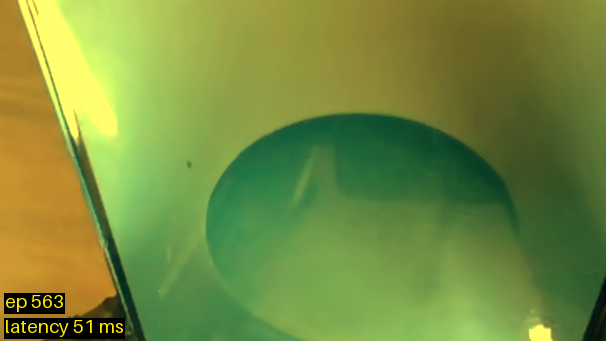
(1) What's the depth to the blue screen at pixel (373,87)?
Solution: 62 millimetres
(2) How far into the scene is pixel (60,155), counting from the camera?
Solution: 234 millimetres
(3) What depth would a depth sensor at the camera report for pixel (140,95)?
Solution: 68 millimetres
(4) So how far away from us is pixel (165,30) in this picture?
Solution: 63 millimetres
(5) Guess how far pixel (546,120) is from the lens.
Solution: 61 millimetres
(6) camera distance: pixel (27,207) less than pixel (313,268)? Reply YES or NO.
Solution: NO
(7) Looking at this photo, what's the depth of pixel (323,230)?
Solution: 76 millimetres
